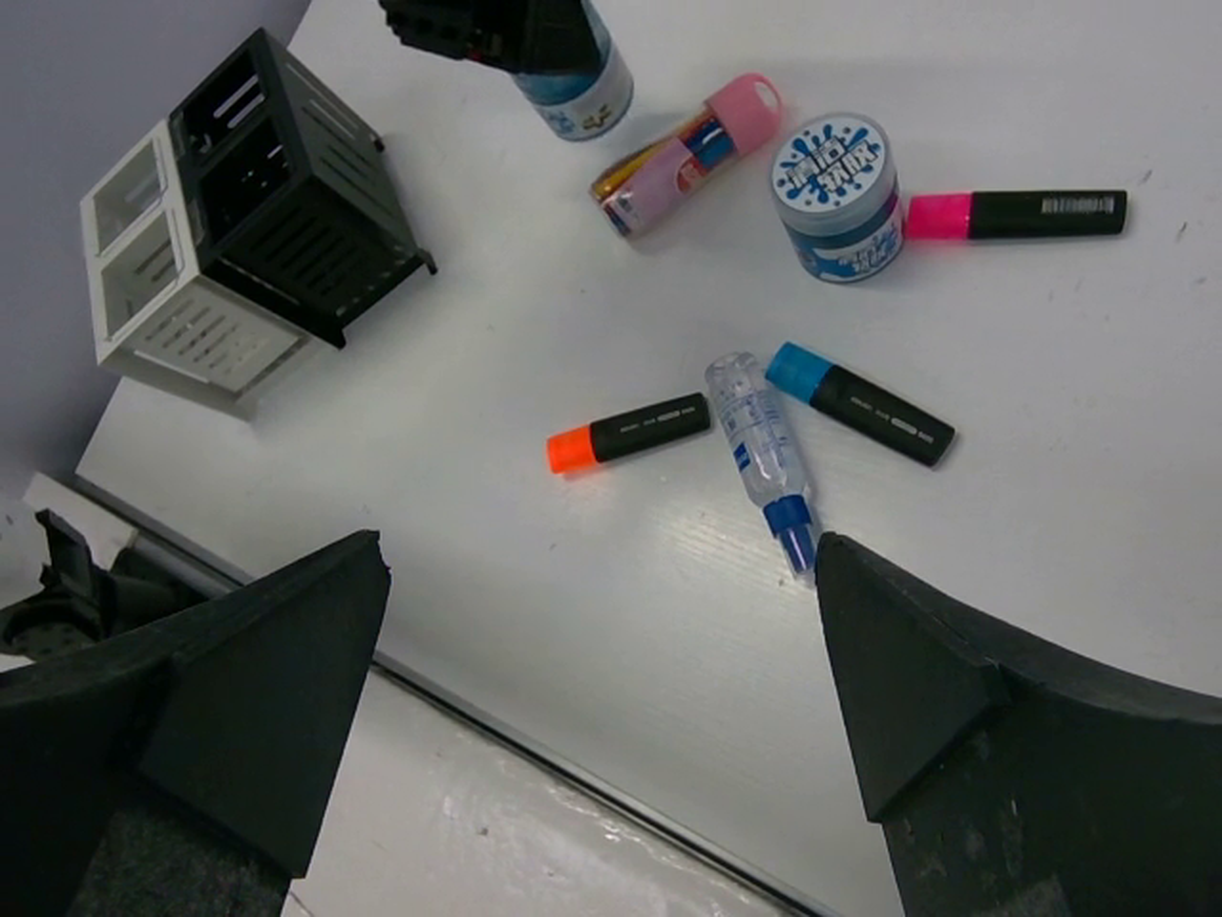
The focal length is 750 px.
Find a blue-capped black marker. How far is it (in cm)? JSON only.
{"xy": [808, 377], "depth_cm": 41.2}
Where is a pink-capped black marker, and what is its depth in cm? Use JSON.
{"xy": [986, 214], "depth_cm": 39.7}
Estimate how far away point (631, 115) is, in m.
0.551
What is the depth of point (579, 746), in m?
0.422
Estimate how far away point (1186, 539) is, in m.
0.330
